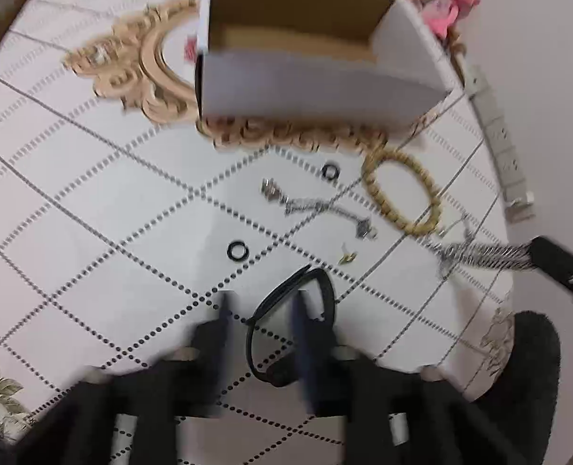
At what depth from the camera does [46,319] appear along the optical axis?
136 mm

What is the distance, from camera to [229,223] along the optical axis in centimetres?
18.4

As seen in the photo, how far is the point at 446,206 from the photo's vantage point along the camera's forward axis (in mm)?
242

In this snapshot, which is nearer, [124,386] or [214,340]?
[124,386]

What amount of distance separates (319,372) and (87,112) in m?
0.23

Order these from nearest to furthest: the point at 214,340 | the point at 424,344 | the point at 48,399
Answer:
the point at 214,340 → the point at 48,399 → the point at 424,344

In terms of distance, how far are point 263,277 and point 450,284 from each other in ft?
0.56

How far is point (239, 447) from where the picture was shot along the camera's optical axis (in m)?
0.16

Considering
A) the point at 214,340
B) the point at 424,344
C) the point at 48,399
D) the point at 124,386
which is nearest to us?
the point at 124,386

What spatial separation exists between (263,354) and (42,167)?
20.8 cm

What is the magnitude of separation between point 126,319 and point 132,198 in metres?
0.08

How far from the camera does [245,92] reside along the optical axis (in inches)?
6.54

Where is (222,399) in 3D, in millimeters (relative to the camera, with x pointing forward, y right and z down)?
(161, -39, 109)

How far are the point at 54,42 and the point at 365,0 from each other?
0.30 m

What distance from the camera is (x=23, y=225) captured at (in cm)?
14.0

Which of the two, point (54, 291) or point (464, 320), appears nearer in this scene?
point (54, 291)

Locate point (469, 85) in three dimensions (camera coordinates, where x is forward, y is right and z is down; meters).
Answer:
(0.617, 0.534, -0.406)

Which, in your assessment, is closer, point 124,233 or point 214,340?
point 214,340

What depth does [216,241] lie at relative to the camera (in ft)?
0.59

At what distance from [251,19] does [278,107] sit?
0.12m

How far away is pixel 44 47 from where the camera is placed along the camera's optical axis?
15.9 centimetres

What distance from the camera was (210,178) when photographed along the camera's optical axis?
18.6cm

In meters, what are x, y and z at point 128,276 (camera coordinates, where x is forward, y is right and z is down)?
(0.160, -0.098, 0.029)
